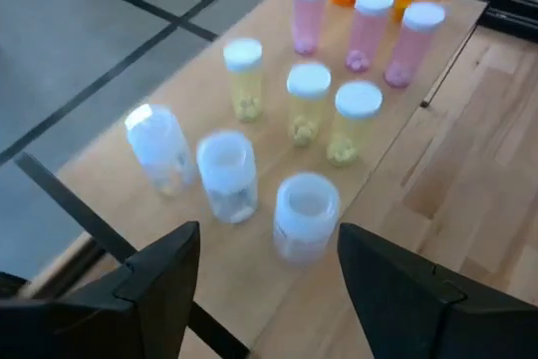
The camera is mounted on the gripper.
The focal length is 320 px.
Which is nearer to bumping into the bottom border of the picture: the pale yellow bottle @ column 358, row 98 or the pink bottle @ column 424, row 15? the pale yellow bottle
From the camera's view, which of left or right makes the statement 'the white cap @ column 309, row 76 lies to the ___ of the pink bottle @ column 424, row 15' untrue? right
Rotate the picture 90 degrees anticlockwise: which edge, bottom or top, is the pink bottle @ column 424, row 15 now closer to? top
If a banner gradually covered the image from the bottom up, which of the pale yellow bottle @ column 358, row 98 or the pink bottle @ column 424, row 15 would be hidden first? the pale yellow bottle
